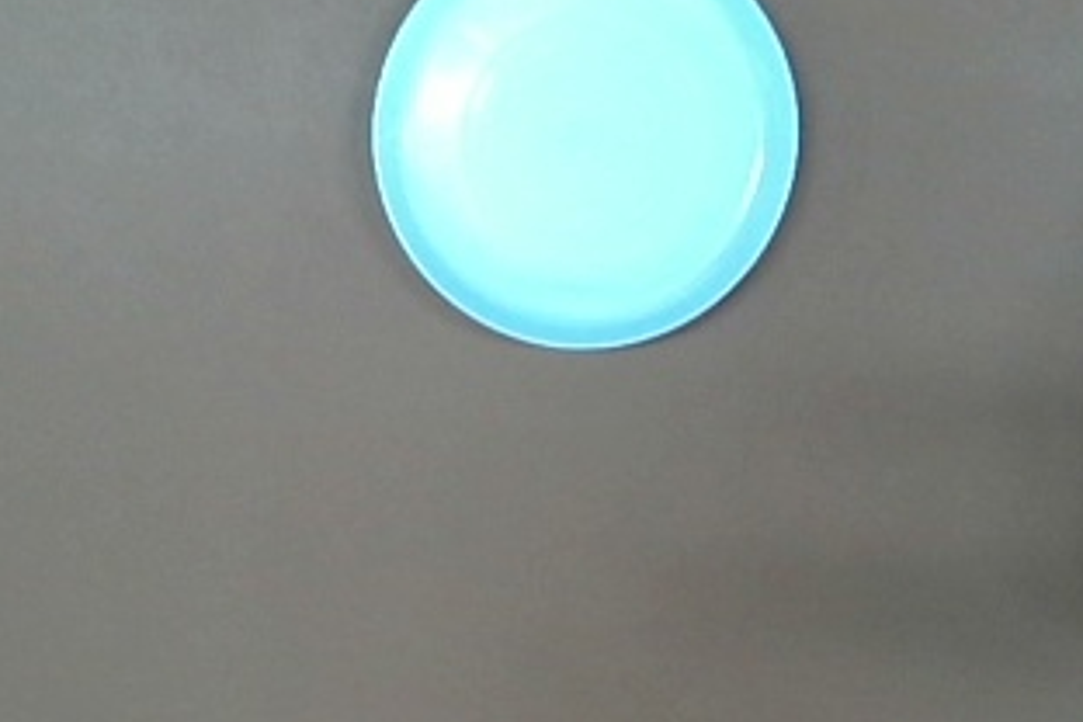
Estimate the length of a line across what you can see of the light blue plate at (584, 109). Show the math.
Actual size ≈ 18.5 cm
Edges: (373, 133), (796, 133)
Size in pixels = 796 - 373 = 423 px
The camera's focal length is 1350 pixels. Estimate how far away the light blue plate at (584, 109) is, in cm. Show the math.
Depth = focal length * actual size / size in pixels = 1350 * 18.5 / 423 = 59.0 cm
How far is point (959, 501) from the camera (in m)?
0.620
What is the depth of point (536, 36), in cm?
59.2
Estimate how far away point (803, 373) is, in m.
0.615
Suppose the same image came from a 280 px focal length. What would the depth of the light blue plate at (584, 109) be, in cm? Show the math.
Depth = focal length * actual size / size in pixels = 280 * 18.5 / 423 = 12.2 cm
